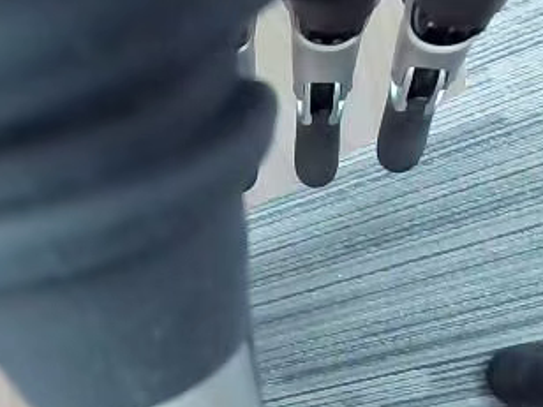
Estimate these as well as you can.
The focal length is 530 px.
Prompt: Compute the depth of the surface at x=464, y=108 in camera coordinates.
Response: Approx. 0.628 meters.

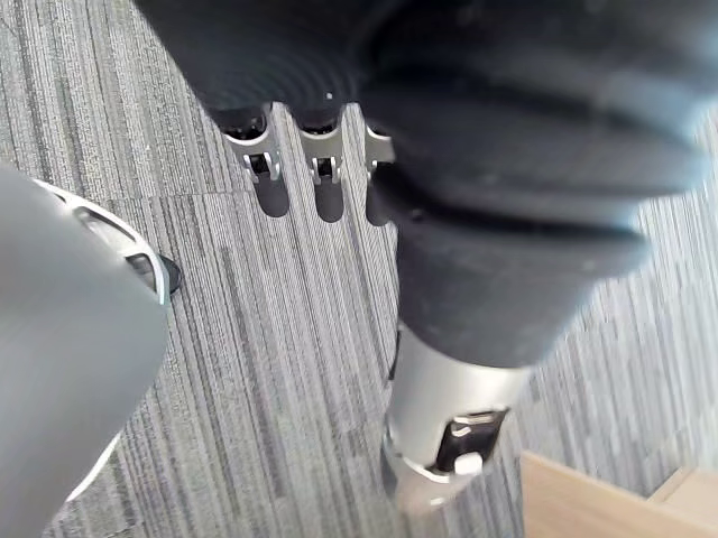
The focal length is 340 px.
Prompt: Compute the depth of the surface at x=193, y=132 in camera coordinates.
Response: Approx. 0.545 meters.

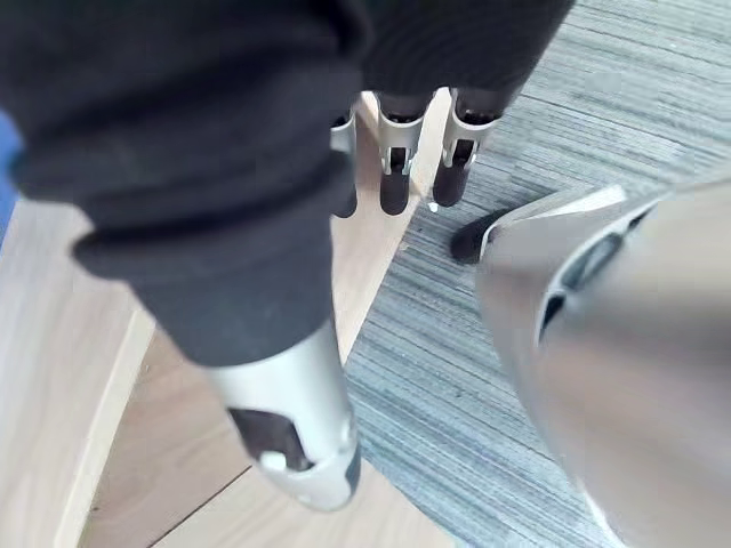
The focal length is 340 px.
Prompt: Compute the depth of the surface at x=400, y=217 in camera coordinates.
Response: Approx. 0.569 meters.

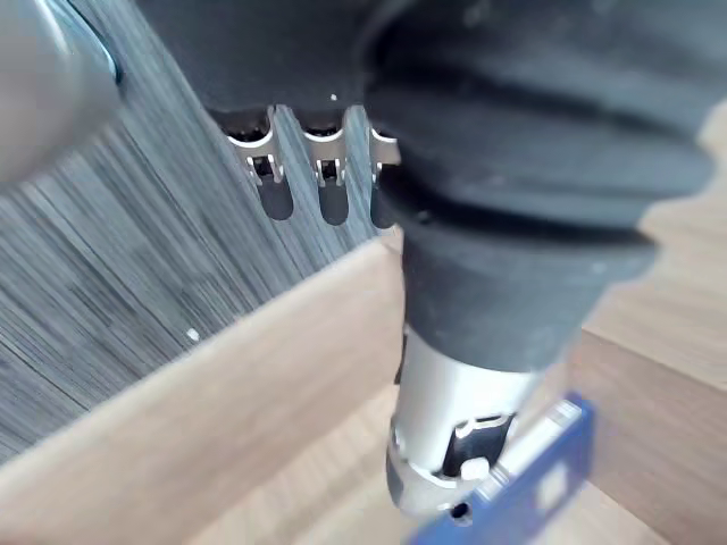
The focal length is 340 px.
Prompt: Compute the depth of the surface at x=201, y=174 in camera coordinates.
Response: Approx. 0.556 meters.

